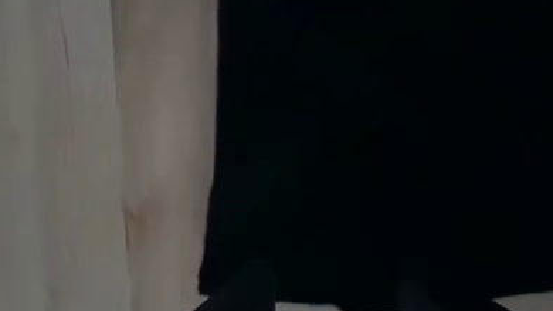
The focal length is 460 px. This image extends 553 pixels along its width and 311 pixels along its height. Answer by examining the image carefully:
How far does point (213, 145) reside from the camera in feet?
0.632

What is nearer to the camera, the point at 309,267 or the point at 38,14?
the point at 309,267

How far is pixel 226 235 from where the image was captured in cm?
18.3

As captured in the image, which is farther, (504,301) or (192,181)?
(192,181)

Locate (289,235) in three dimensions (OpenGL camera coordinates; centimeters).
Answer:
(0.5, -3.1, -17.5)

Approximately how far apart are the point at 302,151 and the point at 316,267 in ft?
0.146

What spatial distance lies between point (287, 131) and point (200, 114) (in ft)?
0.132

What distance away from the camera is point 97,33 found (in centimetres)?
21.8

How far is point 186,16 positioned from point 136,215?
8.8cm

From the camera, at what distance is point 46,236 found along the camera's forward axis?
214 mm

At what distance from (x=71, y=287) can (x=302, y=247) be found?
0.367ft

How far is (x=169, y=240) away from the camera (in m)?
0.194

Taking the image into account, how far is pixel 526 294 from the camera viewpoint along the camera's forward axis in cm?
14.9

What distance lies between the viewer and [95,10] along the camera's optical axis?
219 millimetres

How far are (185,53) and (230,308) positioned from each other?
147 mm

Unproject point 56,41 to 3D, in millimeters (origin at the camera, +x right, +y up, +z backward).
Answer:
(-104, 53, -224)

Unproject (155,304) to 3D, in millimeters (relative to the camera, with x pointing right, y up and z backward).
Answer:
(-52, -64, -193)

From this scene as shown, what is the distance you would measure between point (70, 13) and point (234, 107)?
0.099m

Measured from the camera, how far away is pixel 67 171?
214 millimetres

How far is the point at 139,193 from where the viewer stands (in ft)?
0.660
